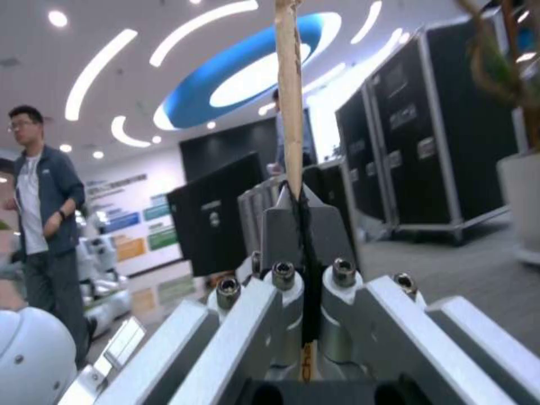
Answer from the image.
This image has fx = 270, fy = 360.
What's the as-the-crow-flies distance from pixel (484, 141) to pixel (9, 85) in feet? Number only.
17.8
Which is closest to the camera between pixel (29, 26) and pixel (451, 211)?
pixel (451, 211)
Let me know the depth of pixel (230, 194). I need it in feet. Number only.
9.8
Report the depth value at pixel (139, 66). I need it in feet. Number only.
13.9
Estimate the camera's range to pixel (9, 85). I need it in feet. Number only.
11.8
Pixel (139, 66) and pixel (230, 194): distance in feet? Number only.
8.3
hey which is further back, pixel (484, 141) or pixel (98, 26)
pixel (98, 26)
